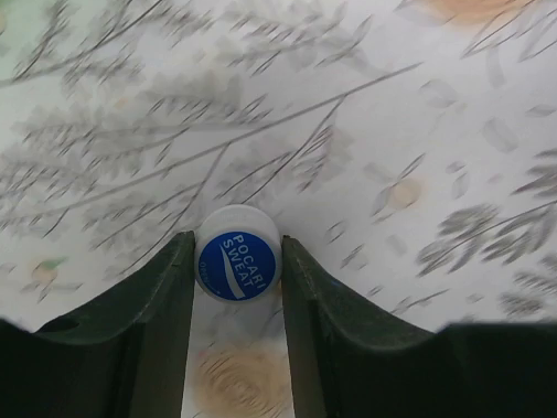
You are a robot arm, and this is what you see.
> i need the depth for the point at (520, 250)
0.155 meters.
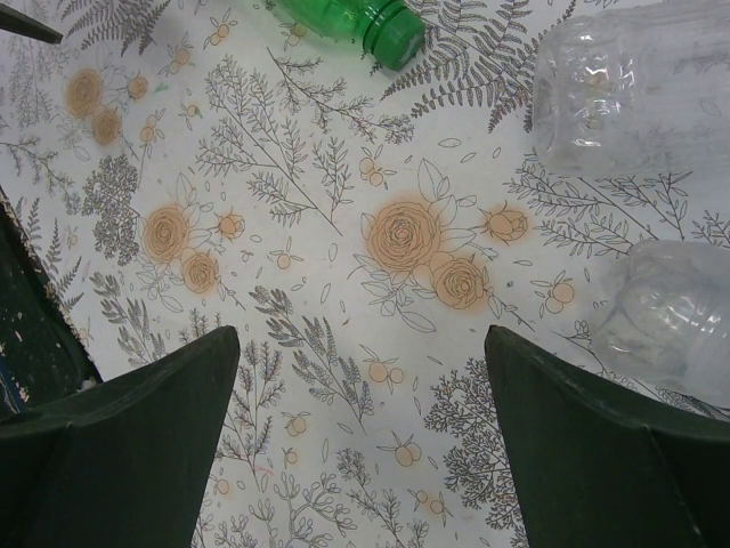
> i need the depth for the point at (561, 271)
0.224 meters.
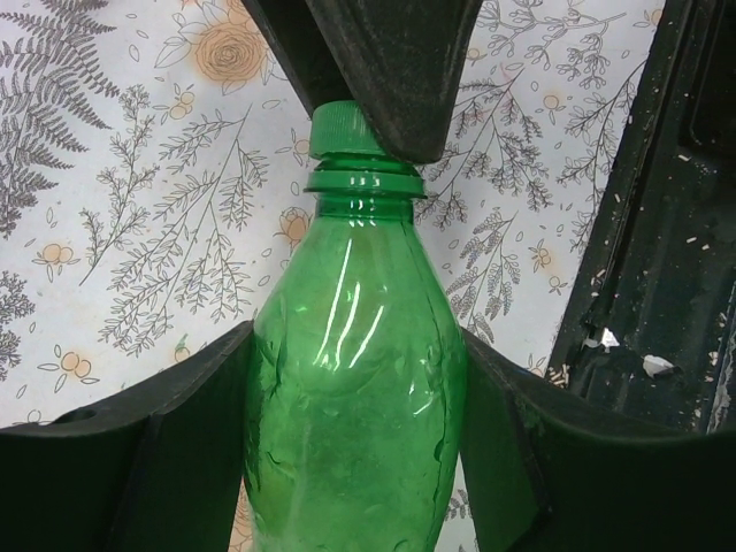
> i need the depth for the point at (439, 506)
0.108 meters.
